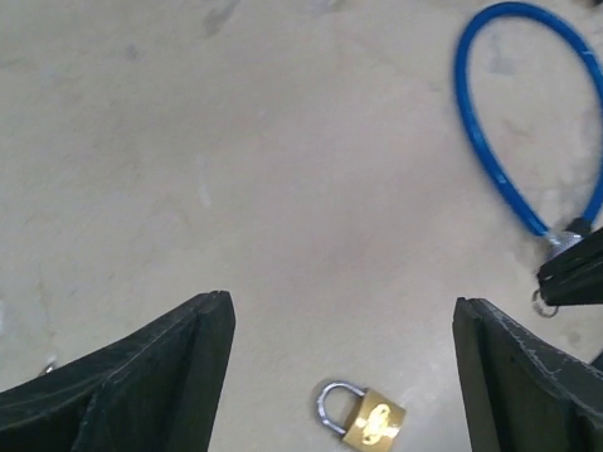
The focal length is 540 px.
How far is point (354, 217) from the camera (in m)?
0.39
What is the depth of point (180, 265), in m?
0.33
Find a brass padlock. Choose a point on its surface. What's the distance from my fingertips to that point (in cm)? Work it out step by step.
Where the fingertips would meet: pixel (341, 307), depth ≈ 14.8 cm
Brass padlock: pixel (375, 422), depth ≈ 34.5 cm
Forward = object depth − fingertip depth = 34.5 − 14.8 = 19.7 cm
Right of the fingertips ≈ 1.1 cm
Down from the fingertips ≈ 10.6 cm
Distance = √(forward² + right² + down²) = √(19.7² + 1.1² + 10.6²) = 22.4 cm
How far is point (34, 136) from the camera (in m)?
0.32
